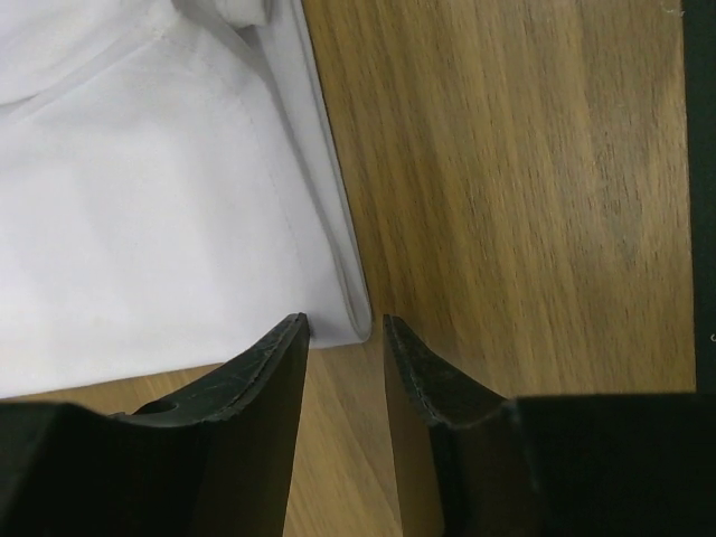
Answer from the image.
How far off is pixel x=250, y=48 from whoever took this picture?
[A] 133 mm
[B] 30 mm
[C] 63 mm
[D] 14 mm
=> A
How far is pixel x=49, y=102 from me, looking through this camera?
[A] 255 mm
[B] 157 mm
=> B
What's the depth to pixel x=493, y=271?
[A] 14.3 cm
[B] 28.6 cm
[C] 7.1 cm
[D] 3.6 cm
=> A
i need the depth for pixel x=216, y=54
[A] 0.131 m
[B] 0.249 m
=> A
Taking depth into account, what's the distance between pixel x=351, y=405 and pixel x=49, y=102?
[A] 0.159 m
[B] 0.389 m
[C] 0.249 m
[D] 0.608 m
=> A
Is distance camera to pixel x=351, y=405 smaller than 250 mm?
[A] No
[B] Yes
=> B
